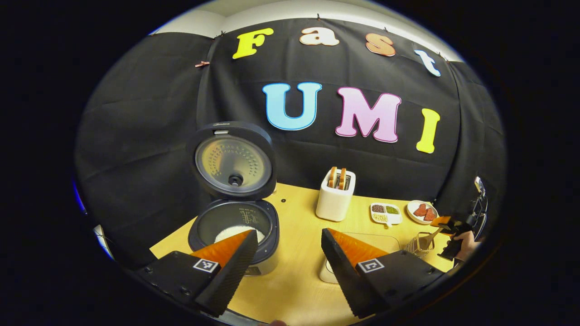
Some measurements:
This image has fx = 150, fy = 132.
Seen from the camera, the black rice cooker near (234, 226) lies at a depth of 43.0 centimetres.
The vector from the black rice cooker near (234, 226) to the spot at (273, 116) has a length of 67.5 centimetres.
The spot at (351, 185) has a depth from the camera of 52.9 centimetres.
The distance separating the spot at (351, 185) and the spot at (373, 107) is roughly 50.0 centimetres.
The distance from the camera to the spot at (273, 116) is 78.9 centimetres.
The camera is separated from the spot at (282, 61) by 64.3 centimetres.
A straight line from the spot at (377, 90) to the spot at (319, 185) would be 74.1 centimetres long.
